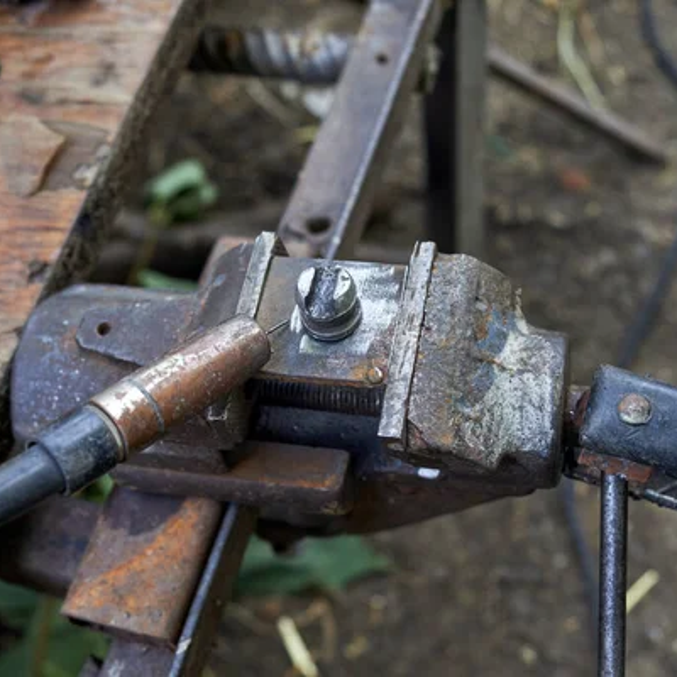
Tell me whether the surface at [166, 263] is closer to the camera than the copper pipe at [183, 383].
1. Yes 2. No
2. No
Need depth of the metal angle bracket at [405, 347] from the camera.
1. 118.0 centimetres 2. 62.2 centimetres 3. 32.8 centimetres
2. 62.2 centimetres
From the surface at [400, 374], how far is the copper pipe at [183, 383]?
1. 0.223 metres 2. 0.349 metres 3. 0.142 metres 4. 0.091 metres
4. 0.091 metres
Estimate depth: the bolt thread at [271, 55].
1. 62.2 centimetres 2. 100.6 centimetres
2. 100.6 centimetres
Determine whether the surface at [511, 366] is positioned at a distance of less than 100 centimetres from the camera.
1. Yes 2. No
1. Yes
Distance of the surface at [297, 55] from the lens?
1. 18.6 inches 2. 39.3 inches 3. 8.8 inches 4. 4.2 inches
2. 39.3 inches
